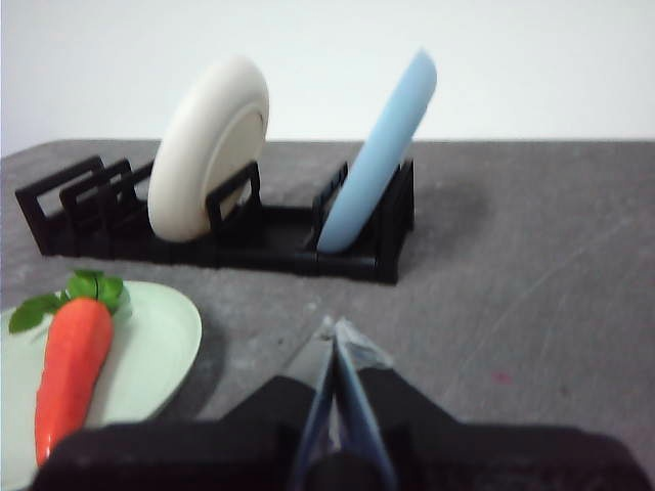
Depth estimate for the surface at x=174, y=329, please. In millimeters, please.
365 mm
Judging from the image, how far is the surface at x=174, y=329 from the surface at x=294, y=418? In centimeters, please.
31.2 cm
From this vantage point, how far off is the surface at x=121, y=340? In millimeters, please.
370 mm
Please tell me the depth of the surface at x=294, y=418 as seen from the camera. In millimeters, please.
80 mm
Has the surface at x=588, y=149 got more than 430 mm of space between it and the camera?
yep
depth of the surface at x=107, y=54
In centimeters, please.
83.8 cm
